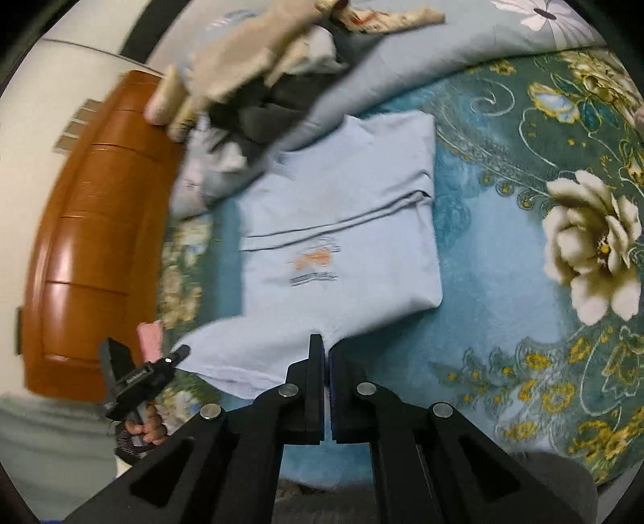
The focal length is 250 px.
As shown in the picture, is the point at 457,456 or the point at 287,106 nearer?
the point at 457,456

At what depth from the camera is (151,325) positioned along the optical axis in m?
0.729

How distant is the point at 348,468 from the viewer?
25.6 cm

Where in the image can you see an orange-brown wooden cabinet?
[93, 225]

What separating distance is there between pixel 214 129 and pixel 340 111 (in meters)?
0.284

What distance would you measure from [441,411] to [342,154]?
0.352m

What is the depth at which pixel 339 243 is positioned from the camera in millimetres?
316

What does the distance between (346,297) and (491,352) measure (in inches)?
6.93

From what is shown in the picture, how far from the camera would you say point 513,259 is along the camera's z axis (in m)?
0.188

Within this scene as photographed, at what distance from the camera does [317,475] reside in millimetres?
282

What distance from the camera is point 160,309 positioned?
0.760 m

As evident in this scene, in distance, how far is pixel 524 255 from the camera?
18.0 centimetres

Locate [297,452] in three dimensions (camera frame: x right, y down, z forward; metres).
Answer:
(-0.039, 0.268, 0.312)

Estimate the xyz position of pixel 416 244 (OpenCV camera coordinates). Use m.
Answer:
(0.100, -0.035, 0.250)

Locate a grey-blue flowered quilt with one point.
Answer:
(423,44)

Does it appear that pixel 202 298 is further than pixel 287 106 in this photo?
Yes

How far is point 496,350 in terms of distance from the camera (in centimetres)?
18.5

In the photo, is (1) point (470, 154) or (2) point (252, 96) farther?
(2) point (252, 96)

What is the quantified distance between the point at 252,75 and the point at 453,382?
0.514 meters
